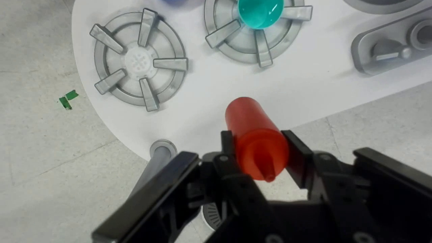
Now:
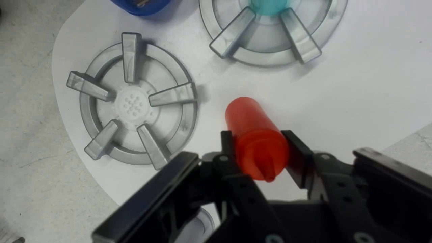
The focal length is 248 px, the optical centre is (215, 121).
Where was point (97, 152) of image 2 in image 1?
[104, 89]
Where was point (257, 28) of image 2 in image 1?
[238, 33]
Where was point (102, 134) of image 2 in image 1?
[111, 77]
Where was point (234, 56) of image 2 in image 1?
[219, 47]
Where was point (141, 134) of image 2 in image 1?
[141, 84]
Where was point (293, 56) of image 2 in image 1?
[255, 59]
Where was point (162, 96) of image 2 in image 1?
[163, 62]
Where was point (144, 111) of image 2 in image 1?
[146, 68]
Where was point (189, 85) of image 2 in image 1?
[185, 60]
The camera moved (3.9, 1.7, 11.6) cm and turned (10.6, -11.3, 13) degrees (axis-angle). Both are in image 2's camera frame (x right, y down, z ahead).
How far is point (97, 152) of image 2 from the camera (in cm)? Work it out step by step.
Match in image 1: (104, 89)
Lens distortion: small
Corrected for the turn = (104, 89) rotated by (-10.6, 11.3, -13) degrees = (159, 154)
Disparity in x = 159 - 97 = 62 px
Pixels from centre = 159 - 215 = -56 px
Depth = (focal length * move right - pixels from centre * move ahead) / disparity = (248 * 3.9 - (-56) * 11.6) / 62 = (967.2 - (-649.6)) / 62 = 1616.8 / 62 = 26.1 cm
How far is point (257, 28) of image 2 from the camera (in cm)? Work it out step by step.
Match in image 1: (238, 33)
Lens distortion: small
Corrected for the turn = (238, 33) rotated by (-10.6, 11.3, -13) degrees = (271, 72)
Disparity in y = 72 - 28 = 44 px
Pixels from centre = 72 - 121 = -49 px
Depth = (focal length * move down - pixels from centre * move ahead) / disparity = (248 * 1.7 - (-49) * 11.6) / 44 = (421.6 - (-568.4)) / 44 = 990 / 44 = 22.5 cm
